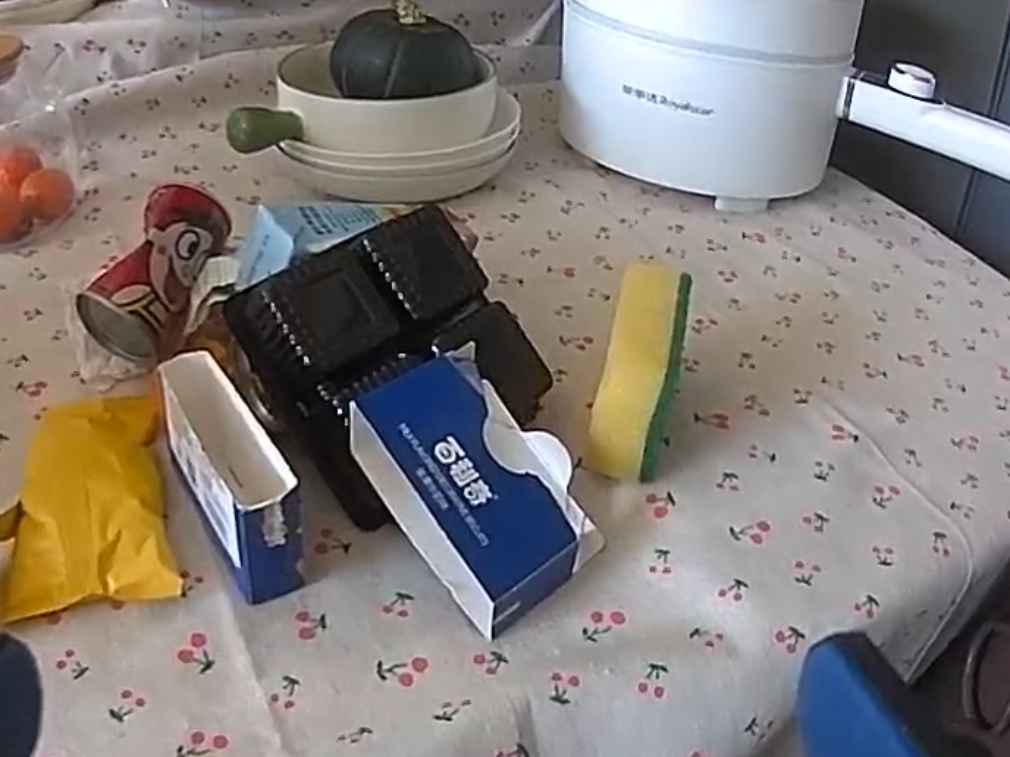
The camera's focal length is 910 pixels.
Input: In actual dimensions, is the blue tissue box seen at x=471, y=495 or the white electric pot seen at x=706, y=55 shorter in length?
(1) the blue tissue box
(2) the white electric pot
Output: 1
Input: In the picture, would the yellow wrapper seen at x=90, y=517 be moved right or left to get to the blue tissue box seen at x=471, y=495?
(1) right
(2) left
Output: 1
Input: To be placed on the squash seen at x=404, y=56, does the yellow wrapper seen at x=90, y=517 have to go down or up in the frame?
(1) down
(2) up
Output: 2
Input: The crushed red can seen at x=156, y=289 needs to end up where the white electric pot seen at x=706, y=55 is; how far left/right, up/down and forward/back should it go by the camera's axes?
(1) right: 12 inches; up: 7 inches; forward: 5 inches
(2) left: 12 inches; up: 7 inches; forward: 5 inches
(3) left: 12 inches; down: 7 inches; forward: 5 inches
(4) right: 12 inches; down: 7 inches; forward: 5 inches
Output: 1
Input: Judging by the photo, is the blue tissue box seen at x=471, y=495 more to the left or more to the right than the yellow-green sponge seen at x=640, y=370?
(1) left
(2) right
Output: 1
